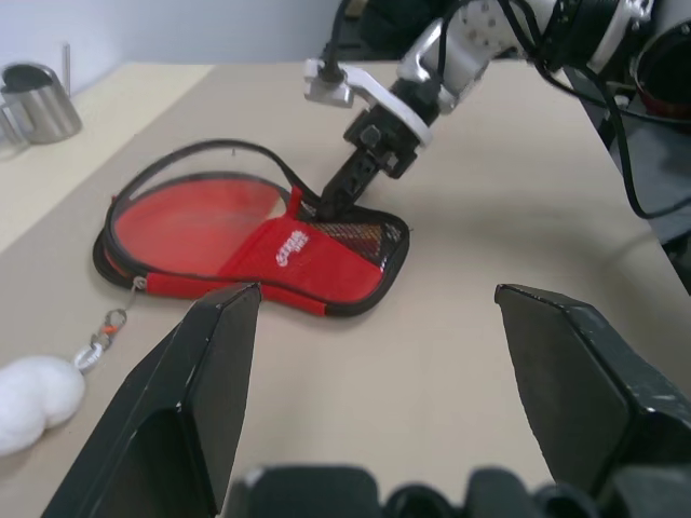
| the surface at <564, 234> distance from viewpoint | 353 millimetres. |
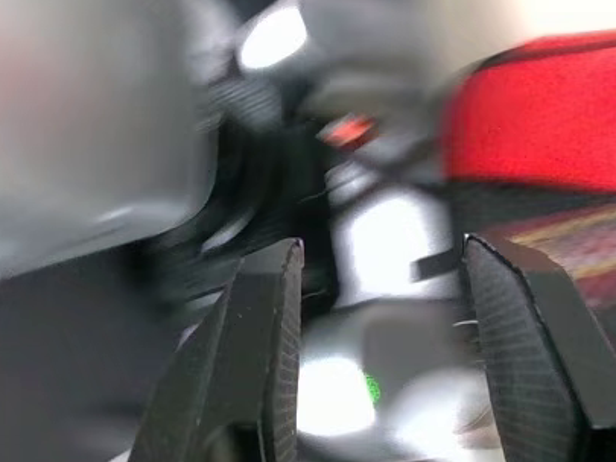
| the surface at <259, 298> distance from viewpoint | 77 millimetres. |
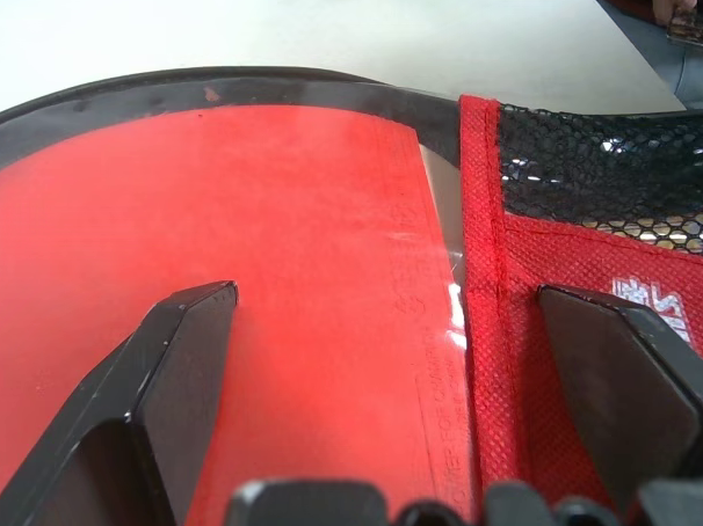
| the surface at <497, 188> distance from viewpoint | 122 millimetres. |
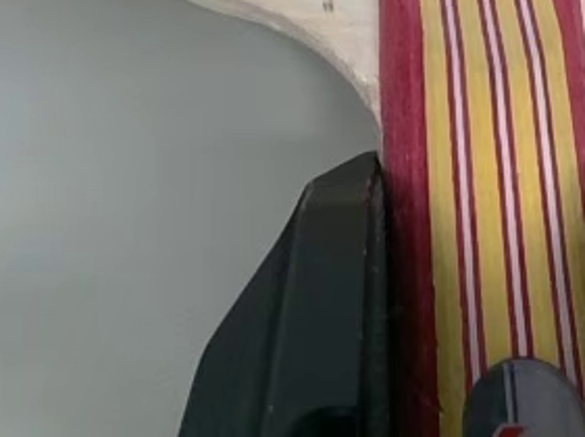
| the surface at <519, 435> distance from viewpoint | 74 millimetres. |
